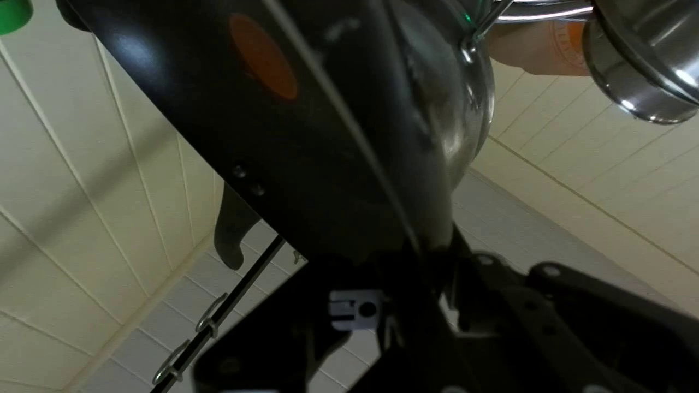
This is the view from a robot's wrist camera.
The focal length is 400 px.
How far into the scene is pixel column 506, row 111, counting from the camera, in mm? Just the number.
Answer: 1335
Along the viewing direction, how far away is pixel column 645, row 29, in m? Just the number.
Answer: 0.427
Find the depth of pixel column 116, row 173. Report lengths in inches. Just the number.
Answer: 22.3
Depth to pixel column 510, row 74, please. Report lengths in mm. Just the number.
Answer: 1240
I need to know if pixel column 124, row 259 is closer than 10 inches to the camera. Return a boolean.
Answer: false
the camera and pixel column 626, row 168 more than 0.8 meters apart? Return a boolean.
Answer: true
